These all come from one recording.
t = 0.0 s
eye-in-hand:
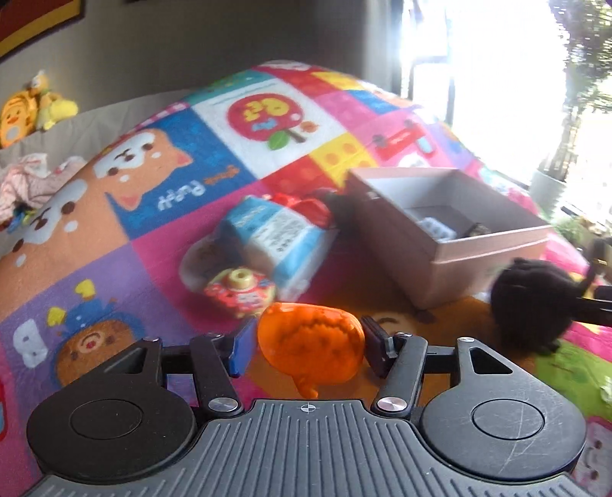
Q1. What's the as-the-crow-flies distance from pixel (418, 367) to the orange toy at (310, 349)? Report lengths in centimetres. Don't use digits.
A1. Five centimetres

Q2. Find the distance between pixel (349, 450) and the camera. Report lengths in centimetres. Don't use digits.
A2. Five centimetres

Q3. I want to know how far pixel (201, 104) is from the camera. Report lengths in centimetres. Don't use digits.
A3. Forty-two centimetres

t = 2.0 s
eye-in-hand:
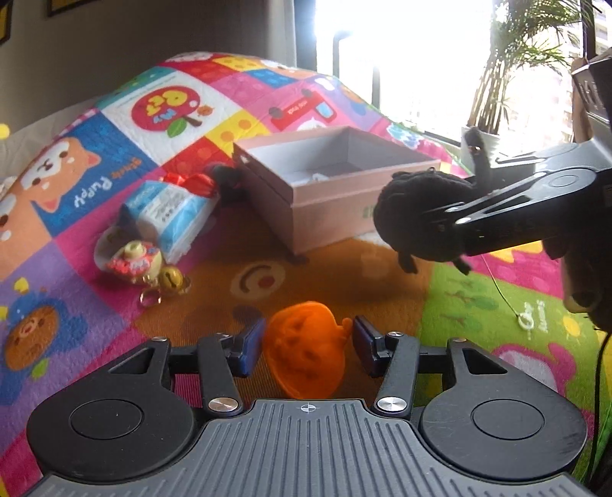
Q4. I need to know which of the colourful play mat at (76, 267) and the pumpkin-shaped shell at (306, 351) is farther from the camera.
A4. The colourful play mat

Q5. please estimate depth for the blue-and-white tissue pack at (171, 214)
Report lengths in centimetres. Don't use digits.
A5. Twenty-six centimetres

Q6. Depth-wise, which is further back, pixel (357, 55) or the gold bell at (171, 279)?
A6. Pixel (357, 55)

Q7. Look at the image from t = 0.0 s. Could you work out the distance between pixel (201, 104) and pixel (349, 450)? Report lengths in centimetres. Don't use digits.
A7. Fifty-two centimetres

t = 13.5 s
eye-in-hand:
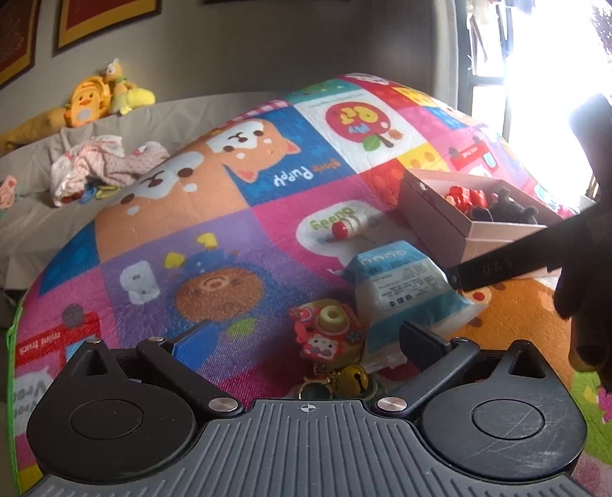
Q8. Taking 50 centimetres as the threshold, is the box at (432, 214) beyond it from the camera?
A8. No

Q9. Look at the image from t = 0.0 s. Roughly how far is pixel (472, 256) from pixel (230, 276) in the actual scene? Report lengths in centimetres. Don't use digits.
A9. Twenty-one centimetres

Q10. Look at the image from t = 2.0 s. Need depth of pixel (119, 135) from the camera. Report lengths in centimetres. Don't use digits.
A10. Thirty-seven centimetres

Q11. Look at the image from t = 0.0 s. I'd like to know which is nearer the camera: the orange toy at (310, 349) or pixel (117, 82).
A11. The orange toy at (310, 349)

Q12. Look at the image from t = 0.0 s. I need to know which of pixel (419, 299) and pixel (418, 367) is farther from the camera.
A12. Pixel (419, 299)

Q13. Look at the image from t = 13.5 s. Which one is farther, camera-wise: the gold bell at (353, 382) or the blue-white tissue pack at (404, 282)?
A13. The blue-white tissue pack

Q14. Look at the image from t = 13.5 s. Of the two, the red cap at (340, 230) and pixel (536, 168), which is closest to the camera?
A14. The red cap at (340, 230)

